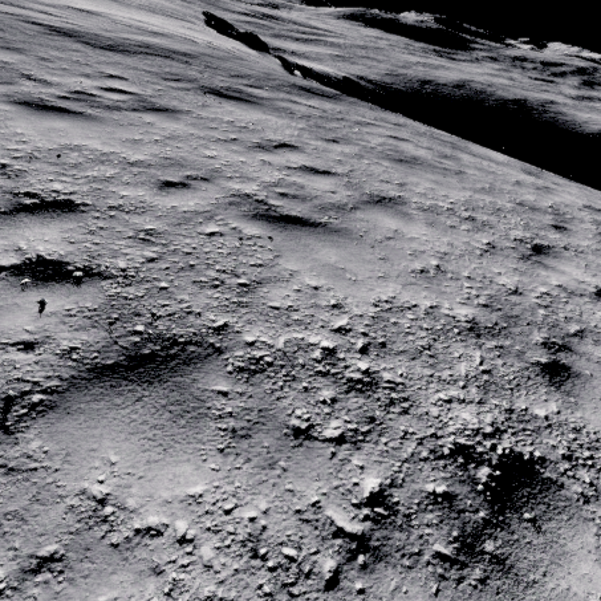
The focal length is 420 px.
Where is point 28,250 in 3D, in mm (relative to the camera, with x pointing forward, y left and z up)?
(3175, 2067, 392)

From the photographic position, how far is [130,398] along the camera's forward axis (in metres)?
2.37

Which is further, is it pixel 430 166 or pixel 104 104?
pixel 430 166

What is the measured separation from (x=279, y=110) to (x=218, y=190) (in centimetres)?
502

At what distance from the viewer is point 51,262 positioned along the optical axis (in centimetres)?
313

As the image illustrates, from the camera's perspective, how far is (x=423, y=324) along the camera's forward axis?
142 inches

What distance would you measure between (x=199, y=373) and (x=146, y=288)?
909 mm

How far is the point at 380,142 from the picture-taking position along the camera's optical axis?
28.2 feet

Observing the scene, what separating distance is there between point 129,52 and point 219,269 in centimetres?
1017

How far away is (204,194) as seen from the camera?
466cm

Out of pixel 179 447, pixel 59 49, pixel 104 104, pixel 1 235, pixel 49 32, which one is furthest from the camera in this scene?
pixel 49 32

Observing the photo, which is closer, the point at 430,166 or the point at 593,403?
the point at 593,403

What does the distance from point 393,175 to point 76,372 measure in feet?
19.1

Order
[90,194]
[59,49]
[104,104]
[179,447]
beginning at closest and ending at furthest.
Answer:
1. [179,447]
2. [90,194]
3. [104,104]
4. [59,49]

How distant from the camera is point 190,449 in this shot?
7.29 feet

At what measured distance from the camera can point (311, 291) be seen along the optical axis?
3608 millimetres

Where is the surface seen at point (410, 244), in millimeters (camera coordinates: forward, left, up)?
(4834, -1259, 654)

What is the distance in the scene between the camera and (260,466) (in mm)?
2242

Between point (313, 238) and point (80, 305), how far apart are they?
7.73 feet

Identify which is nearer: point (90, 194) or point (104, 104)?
point (90, 194)

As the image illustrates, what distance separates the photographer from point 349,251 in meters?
4.35

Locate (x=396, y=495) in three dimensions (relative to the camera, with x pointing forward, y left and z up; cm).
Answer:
(229, -49, -99)

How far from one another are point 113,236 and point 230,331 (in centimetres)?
147
